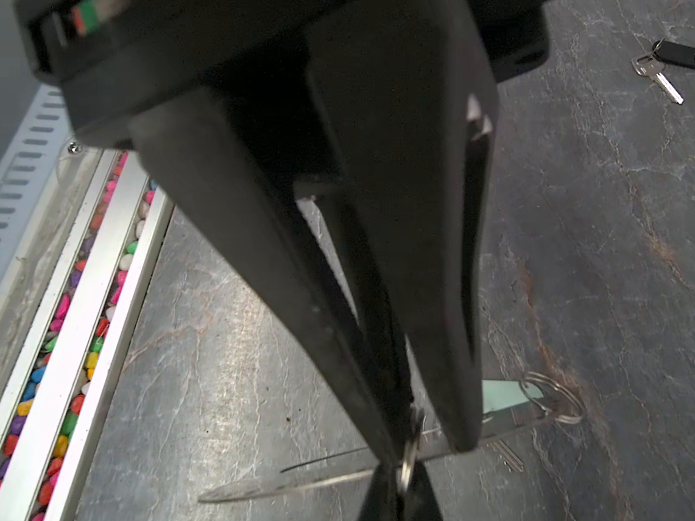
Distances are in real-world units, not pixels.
Q: Determine the distance from the spot at pixel x=610, y=4 to the spot at pixel x=24, y=344. Answer in a sentence.
A: As the crow flies, the spot at pixel x=610, y=4 to the spot at pixel x=24, y=344 is 20.5 inches.
Q: how far away is the spot at pixel x=355, y=160 from the camera in this shot
Use a full sentence.
A: The distance from the camera to the spot at pixel x=355, y=160 comes out to 2.5 inches.
Q: Please tell me the depth of the spot at pixel x=24, y=344 as seen from the camera. Answer in a sentence.
A: Relative to the camera, the spot at pixel x=24, y=344 sits at a depth of 11.2 inches.
Q: Estimate the distance from the camera to the spot at pixel x=610, y=4. Answer in a sentence.
A: The spot at pixel x=610, y=4 lies at roughly 13.6 inches from the camera.
Q: Which one is closer to the lens, the spot at pixel x=0, y=245 or the spot at pixel x=153, y=507, in this image? Answer in a sentence.
A: In the comparison between the spot at pixel x=0, y=245 and the spot at pixel x=153, y=507, the closer to the camera is the spot at pixel x=153, y=507.
Q: Quick one: depth of the spot at pixel x=25, y=383? Answer in a sentence.
A: From the viewpoint of this photo, the spot at pixel x=25, y=383 is 10.8 inches away.
Q: What's the depth of the spot at pixel x=447, y=299 in this frame? Answer in a sentence.
A: The depth at the spot at pixel x=447, y=299 is 2.8 inches.
Q: Between the spot at pixel x=355, y=160 and the spot at pixel x=447, y=299, what's the distance? Answer in a sentence.
A: The real-world distance between the spot at pixel x=355, y=160 and the spot at pixel x=447, y=299 is approximately 1.1 inches.
